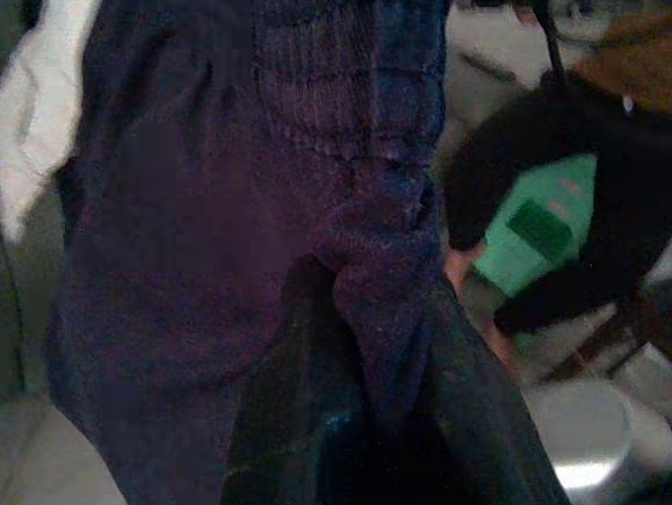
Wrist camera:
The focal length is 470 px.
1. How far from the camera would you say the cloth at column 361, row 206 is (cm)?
6.6 cm from the camera.
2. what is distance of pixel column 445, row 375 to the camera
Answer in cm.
About 6.0 cm from the camera.
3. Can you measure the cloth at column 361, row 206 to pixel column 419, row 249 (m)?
approx 0.011 m
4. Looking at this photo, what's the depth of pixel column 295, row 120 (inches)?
That's 3.5 in.
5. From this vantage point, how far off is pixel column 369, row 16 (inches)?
Maybe 2.7 in.
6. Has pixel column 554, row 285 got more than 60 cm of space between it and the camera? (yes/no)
Yes.
